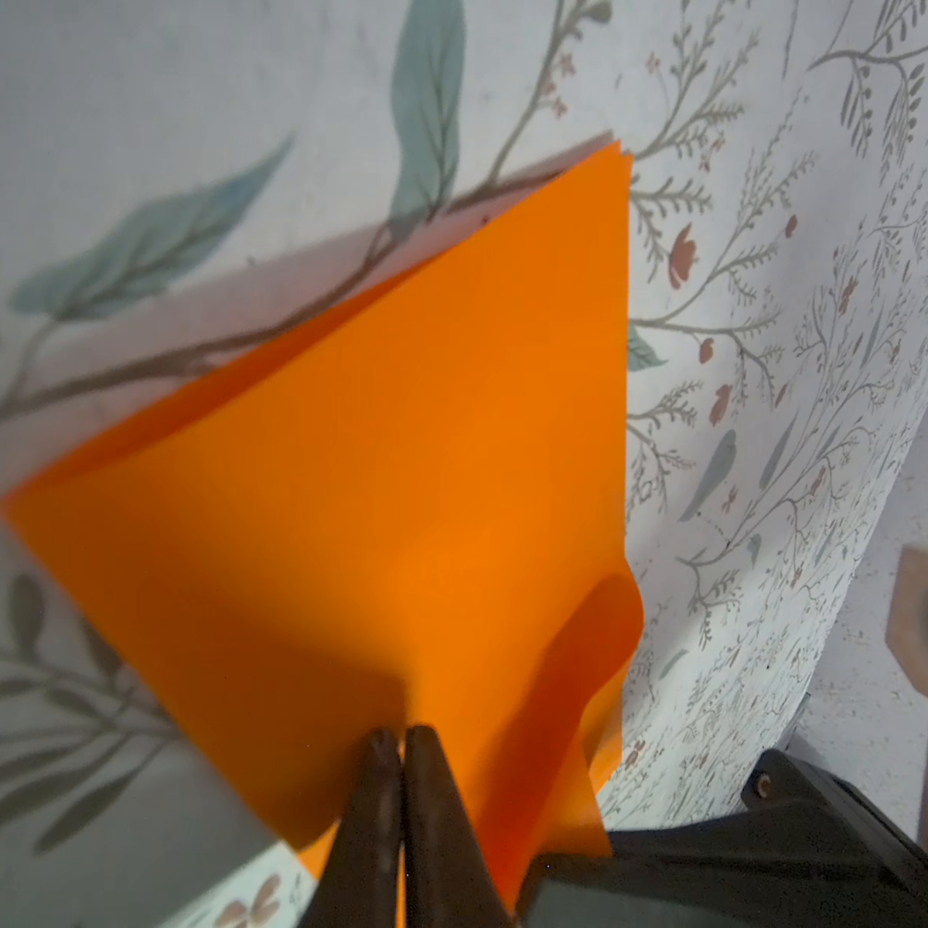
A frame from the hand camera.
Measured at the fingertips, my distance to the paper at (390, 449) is 56mm.
